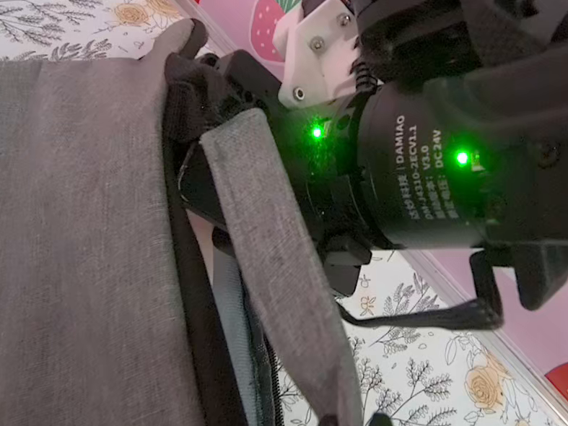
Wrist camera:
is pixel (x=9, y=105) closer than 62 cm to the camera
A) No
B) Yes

B

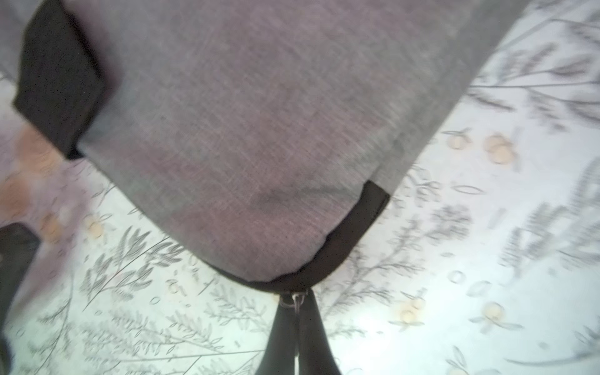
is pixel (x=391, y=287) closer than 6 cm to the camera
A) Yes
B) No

B

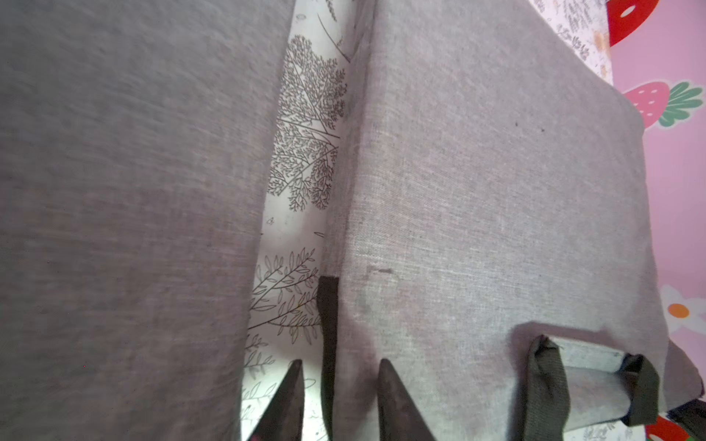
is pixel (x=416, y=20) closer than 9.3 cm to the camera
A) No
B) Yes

A

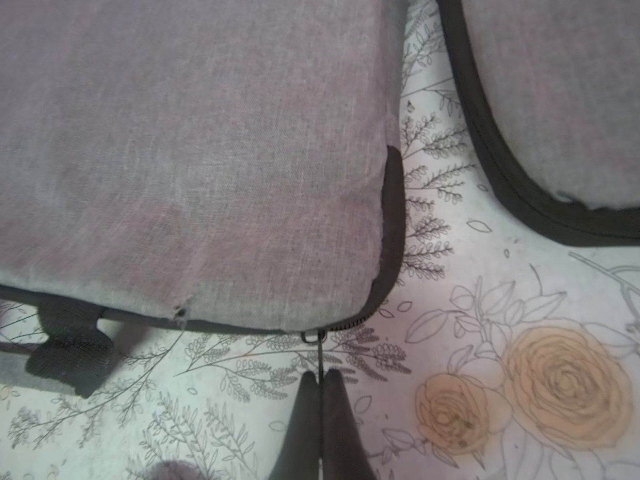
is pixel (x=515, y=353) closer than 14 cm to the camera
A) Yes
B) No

A

